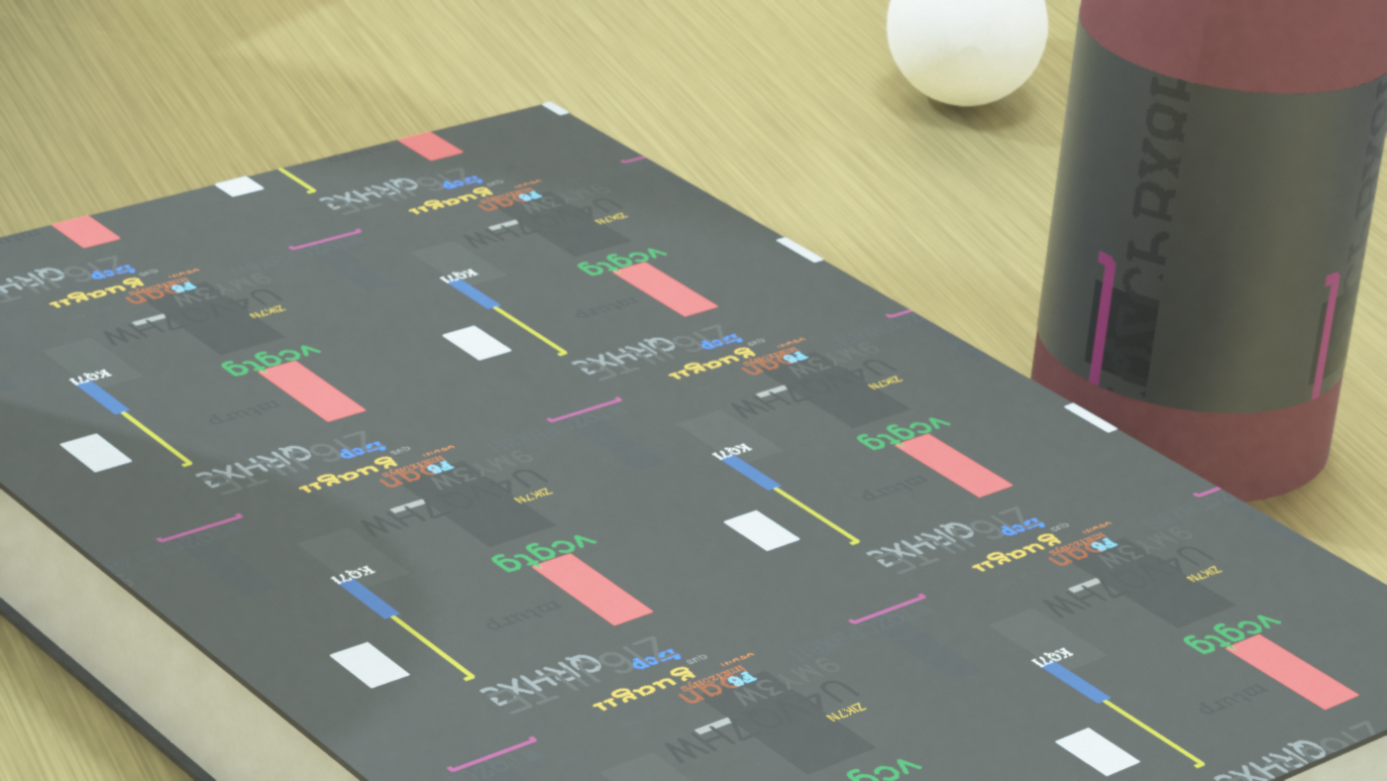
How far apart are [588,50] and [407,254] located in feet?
0.447

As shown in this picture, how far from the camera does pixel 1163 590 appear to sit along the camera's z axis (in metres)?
0.499

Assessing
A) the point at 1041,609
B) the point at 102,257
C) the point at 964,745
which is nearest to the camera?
the point at 964,745

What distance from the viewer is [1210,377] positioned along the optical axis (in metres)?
0.554

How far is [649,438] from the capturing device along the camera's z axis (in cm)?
52.5

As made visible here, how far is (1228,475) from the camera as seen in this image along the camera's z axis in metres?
0.562

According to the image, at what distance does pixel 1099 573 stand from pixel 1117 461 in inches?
1.25

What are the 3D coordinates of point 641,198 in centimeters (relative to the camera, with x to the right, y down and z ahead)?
(-0.8, -3.0, 59.4)

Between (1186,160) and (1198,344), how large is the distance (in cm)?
2.8

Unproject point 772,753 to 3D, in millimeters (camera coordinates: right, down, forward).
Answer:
(9, 43, 457)

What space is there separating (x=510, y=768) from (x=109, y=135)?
0.230m

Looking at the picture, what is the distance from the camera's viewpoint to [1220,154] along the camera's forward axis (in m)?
0.538

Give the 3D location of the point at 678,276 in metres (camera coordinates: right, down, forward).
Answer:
(-0.002, -0.017, 0.571)

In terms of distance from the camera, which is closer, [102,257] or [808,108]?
[102,257]

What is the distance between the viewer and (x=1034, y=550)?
1.659 feet

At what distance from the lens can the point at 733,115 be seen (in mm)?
676

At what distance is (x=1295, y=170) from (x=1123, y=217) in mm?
25

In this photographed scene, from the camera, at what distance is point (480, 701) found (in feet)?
1.517

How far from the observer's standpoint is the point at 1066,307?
56.3cm

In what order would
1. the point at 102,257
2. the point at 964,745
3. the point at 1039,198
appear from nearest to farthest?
1. the point at 964,745
2. the point at 102,257
3. the point at 1039,198

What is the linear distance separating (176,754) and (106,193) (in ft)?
0.552

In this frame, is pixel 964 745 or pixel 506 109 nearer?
pixel 964 745
